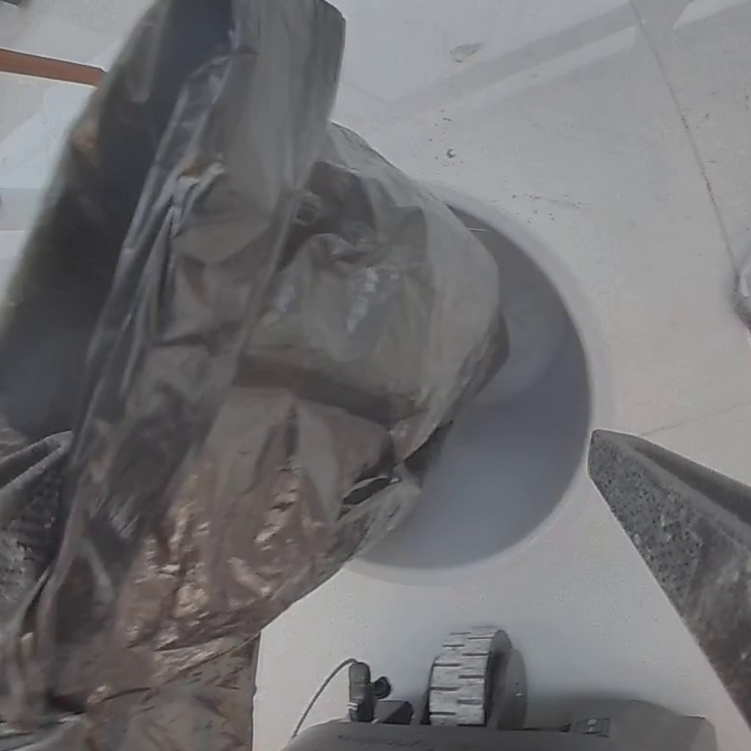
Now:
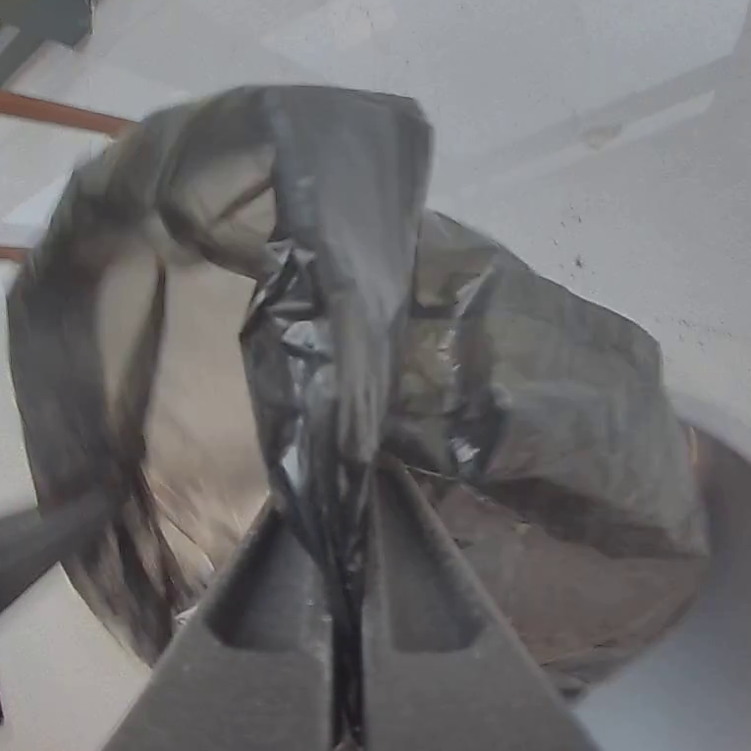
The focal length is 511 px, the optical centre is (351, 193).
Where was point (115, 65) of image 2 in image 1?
[57, 18]
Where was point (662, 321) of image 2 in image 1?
[517, 197]
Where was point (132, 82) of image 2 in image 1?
[73, 33]
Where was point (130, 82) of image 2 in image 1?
[71, 33]
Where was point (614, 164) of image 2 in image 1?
[475, 74]
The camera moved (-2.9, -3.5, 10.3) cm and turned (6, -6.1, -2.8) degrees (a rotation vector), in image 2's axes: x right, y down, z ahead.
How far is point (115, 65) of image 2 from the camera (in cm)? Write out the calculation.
In image 1: (57, 18)
Lens distortion: too large to triangulate
Depth ≈ 71.1 cm
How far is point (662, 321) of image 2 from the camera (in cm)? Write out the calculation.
In image 1: (517, 197)
Lens distortion: too large to triangulate
Depth ≈ 33.4 cm
